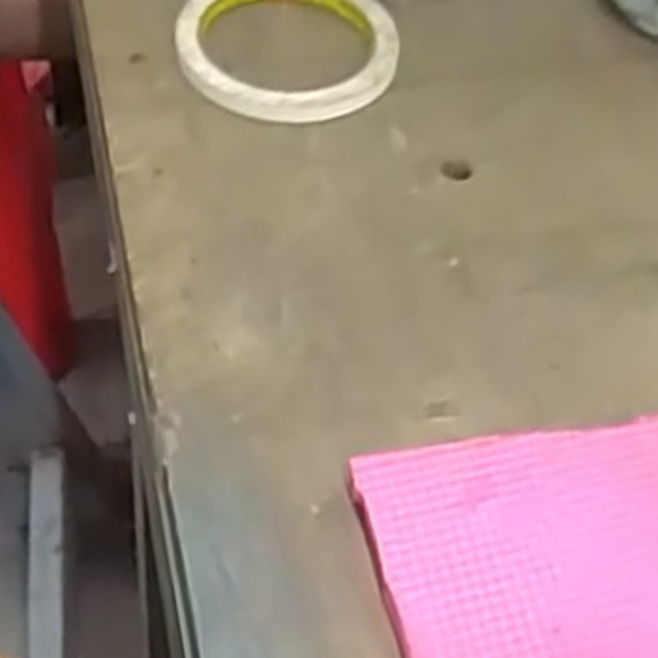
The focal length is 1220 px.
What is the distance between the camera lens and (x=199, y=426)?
0.412m

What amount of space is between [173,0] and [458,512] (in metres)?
0.278

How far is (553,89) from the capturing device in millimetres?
541

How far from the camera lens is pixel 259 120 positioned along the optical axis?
19.96 inches

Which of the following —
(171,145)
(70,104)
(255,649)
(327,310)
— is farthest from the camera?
(70,104)

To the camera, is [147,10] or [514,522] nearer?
[514,522]

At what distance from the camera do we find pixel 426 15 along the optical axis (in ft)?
1.824

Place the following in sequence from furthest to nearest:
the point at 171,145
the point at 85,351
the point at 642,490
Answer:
the point at 85,351 → the point at 171,145 → the point at 642,490

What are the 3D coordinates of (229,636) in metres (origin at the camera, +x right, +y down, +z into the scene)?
(-0.029, 0.089, 0.364)

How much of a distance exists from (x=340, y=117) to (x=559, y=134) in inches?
3.65

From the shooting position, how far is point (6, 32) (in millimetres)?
850

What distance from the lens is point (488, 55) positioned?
1.796 feet

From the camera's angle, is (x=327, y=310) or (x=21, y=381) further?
(x=21, y=381)

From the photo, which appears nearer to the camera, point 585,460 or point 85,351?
point 585,460

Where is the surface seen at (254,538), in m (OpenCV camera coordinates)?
(-0.024, 0.065, 0.385)

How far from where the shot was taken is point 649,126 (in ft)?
1.733

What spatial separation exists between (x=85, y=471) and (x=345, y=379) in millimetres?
788

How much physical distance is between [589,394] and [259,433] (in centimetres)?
11.6

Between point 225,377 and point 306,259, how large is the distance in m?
0.063

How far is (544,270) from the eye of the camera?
47.0 cm

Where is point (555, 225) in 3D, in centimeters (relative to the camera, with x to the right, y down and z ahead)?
(8.9, -4.1, 48.7)

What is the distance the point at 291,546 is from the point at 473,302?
12.3 centimetres

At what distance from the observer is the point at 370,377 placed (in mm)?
432
